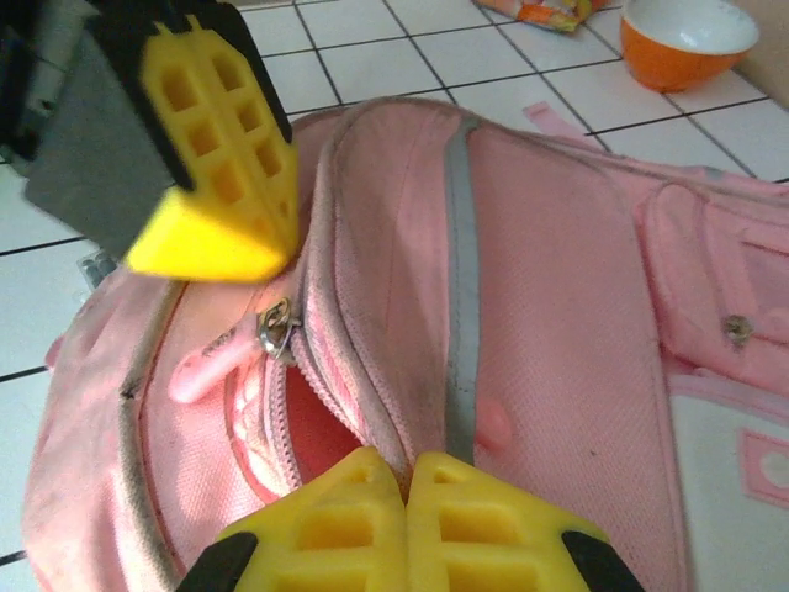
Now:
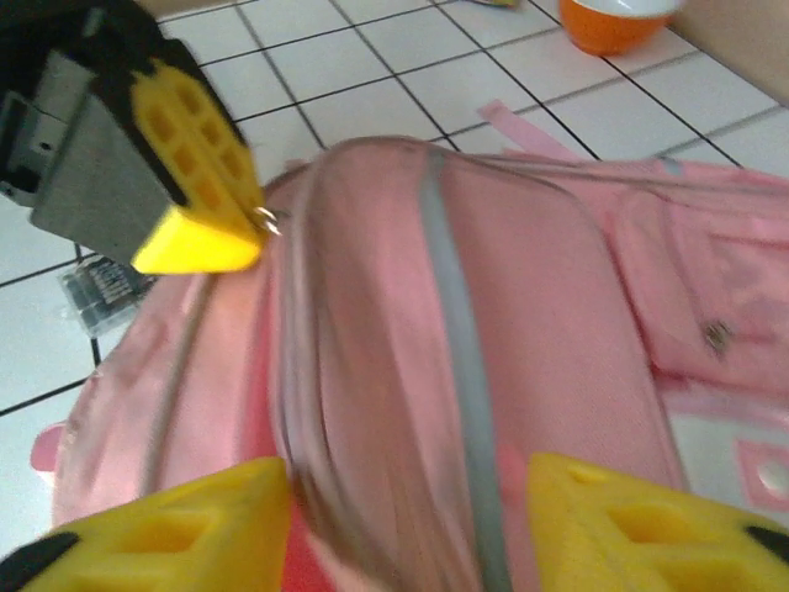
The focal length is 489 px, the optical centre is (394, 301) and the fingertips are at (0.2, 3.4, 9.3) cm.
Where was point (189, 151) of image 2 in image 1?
[210, 130]
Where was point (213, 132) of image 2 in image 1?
[250, 115]
